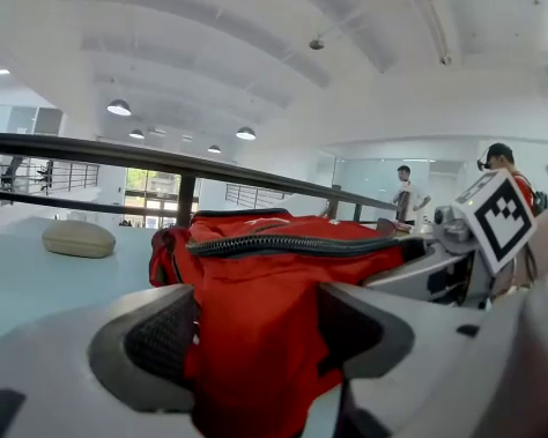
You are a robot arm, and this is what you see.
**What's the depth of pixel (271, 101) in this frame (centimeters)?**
430.0

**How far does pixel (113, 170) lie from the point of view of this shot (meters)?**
5.031

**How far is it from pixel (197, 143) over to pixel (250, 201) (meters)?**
3.190

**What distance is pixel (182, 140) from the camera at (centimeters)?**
554.9

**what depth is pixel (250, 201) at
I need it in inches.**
251.5

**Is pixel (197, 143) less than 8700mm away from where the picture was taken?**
yep

